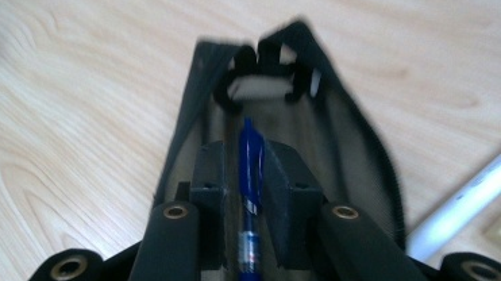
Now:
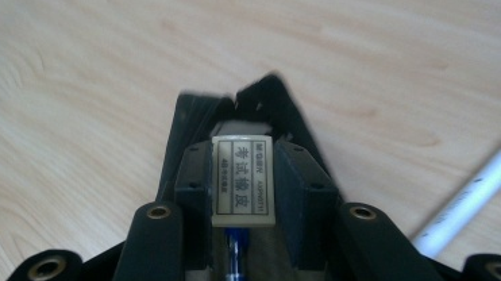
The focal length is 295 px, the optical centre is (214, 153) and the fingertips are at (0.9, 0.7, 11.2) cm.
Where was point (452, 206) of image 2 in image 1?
[491, 168]
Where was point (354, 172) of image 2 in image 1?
[381, 133]
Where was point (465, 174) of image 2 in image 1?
out of view
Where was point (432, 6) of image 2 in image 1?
out of view
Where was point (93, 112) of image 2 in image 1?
[106, 72]
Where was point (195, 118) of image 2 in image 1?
[212, 66]
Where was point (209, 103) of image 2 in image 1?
[228, 50]
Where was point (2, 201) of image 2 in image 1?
[14, 158]
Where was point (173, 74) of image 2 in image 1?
[189, 34]
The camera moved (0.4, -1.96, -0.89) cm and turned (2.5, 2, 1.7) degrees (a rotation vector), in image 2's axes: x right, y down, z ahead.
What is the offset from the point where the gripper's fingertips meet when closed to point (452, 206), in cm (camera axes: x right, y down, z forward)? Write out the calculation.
Match in image 1: (491, 168)
Lens distortion: small
Corrected for the turn = (491, 168) rotated by (-2.5, -2, -1.7) degrees = (473, 172)
Disparity in y = 172 - 206 = -34 px
Pixels from centre = 172 - 153 = 19 px
Depth = (focal length * move down - pixels from centre * move ahead) / disparity = (295 * (-1.96) - 19 * (-0.89)) / (-34) = (-578.2 - (-16.91)) / (-34) = -561.29 / (-34) = 16.5 cm
Right of the camera ≈ 13.5 cm
Down from the camera ≈ 3.0 cm
Offset = (right, down, depth) - fingertips = (13.5, 3.0, 16.5) - (0.9, 0.7, 11.2) = (12.6, 2.3, 5.3) cm
Would the fingertips close on that exact spot? no
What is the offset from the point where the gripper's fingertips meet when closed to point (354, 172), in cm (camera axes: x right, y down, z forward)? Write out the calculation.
Match in image 1: (381, 133)
Lens distortion: small
Corrected for the turn = (381, 133) rotated by (-2.5, -2, -1.7) degrees = (367, 141)
Disparity in y = 141 - 172 = -31 px
Pixels from centre = 141 - 153 = -12 px
Depth = (focal length * move down - pixels from centre * move ahead) / disparity = (295 * (-1.96) - (-12) * (-0.89)) / (-31) = (-578.2 - 10.68) / (-31) = -588.88 / (-31) = 19.0 cm
Right of the camera = (x - centre x) * depth / focal length = (354 - 214) * 19.0 / 295 = 9.0 cm
Down from the camera = (y - centre y) * depth / focal length = (172 - 153) * 19.0 / 295 = 1.2 cm
Offset = (right, down, depth) - fingertips = (9.0, 1.2, 19.0) - (0.9, 0.7, 11.2) = (8.1, 0.5, 7.8) cm
Would the fingertips close on that exact spot? no
